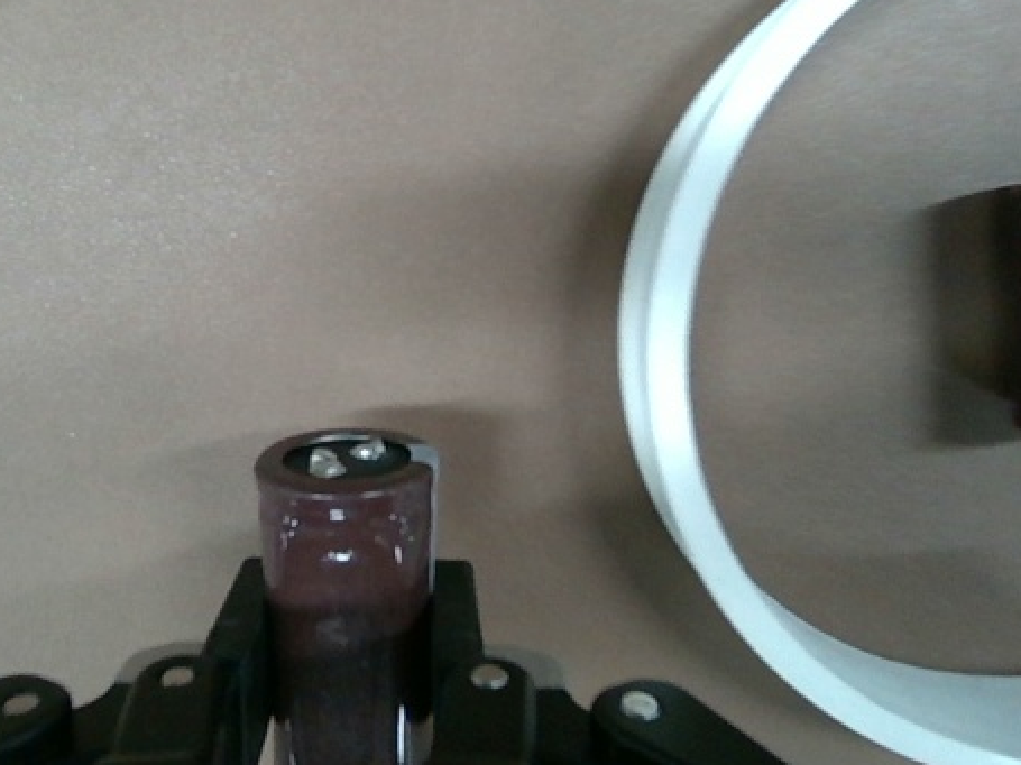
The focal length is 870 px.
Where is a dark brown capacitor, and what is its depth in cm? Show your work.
Position in the image: (348, 530)
Opposite edges: (274, 632), (427, 632)
Size in pixels = 427 - 274 = 153 px
Actual size ~ 2.4 cm
Distance = focal length * actual size / size in pixels = 870 * 2.4 / 153 = 13.6 cm
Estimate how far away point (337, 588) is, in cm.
13.1
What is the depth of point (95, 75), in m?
0.173
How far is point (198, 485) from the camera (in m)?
0.182
